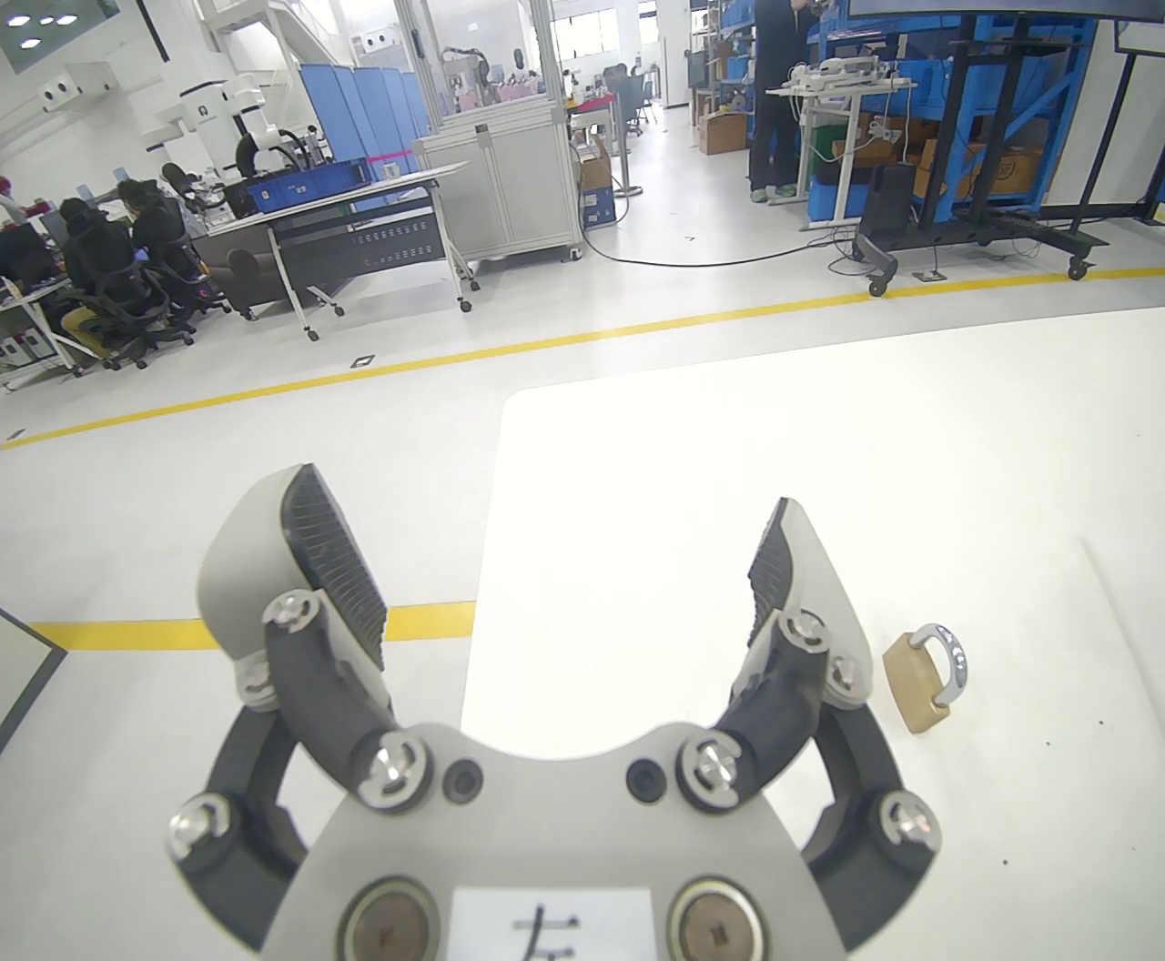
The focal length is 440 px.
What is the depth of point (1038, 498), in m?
0.309
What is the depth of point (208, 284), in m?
3.784
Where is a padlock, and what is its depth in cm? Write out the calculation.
Pixel: (916, 685)
Edge pixels: (911, 633), (946, 715)
Span in pixels = √((946 − 911)² + (715 − 633)²) = 89 px
Physical span ≈ 4.3 cm
Distance from the camera = focal length × physical span ÷ span in pixels = 440 × 4.3 ÷ 89 = 21.3 cm
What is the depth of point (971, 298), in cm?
184.2
